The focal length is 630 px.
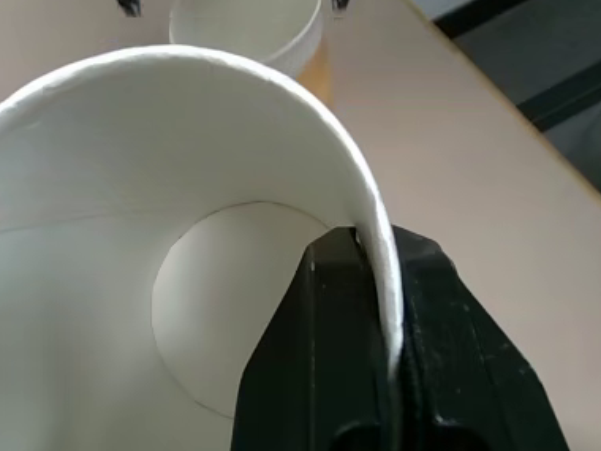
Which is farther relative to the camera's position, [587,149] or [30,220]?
[587,149]

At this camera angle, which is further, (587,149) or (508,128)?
(587,149)

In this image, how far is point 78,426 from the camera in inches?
4.24

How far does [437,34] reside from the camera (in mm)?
353

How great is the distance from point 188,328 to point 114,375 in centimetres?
2.1

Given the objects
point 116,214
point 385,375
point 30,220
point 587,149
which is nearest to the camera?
point 385,375

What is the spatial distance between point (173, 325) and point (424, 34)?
0.27 m

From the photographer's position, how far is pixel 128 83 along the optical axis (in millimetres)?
73

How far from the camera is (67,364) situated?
11.0cm

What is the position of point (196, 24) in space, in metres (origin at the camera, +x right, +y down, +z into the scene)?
(-0.049, -0.095, 0.287)

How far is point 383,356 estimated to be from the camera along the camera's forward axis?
6.4 centimetres

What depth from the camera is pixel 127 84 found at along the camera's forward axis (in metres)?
0.07

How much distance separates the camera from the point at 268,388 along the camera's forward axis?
0.06 meters

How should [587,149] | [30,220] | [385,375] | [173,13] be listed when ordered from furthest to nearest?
[587,149] → [173,13] → [30,220] → [385,375]

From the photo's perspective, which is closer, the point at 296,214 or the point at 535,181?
the point at 296,214

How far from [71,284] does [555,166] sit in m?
0.26

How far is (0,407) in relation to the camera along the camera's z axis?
93mm

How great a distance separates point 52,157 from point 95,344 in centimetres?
4.8

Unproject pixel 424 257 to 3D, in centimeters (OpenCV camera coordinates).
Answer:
(1.5, 0.4, 7.4)

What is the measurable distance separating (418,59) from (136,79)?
299 millimetres

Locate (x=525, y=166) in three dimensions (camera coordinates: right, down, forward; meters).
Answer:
(0.112, -0.029, 0.308)

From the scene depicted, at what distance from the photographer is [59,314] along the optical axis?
0.357ft
